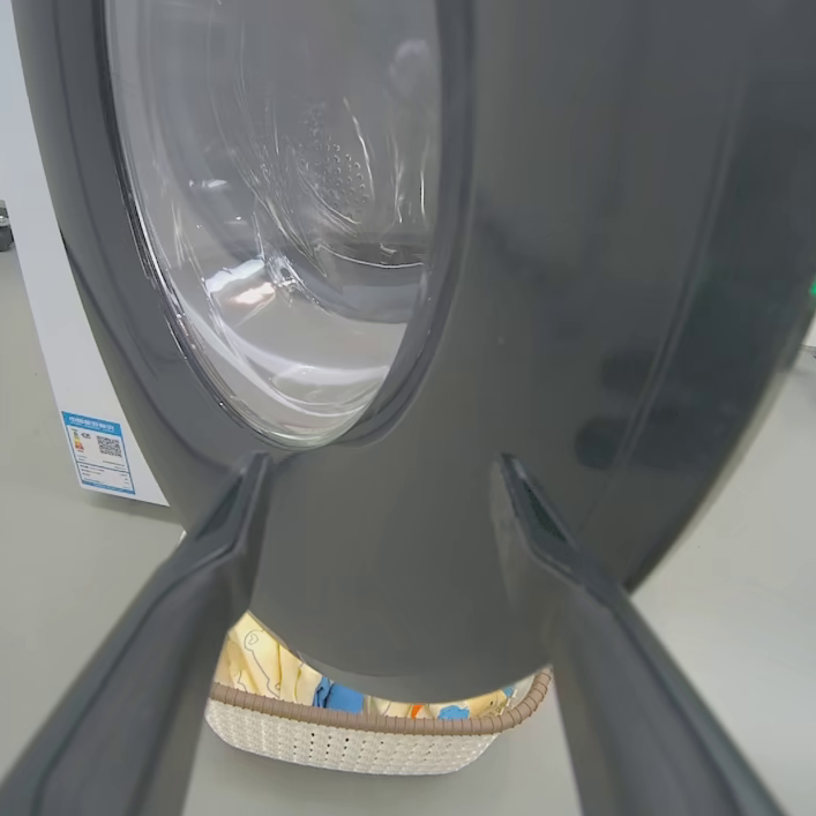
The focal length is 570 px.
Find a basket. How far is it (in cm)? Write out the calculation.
Position in the image: (315, 736)
Endpoints: (215, 733), (523, 720)
Size in the image = √((523 − 215)² + (733 − 720)²) = 308 px
Real size ≈ 22.3 cm
Distance from the camera = focal length × real size ÷ size in the image = 570 × 22.3 ÷ 308 = 41.3 cm
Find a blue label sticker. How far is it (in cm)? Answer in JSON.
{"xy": [95, 436], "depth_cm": 58.7}
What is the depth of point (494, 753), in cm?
49.1
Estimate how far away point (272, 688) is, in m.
0.45
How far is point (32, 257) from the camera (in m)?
0.47
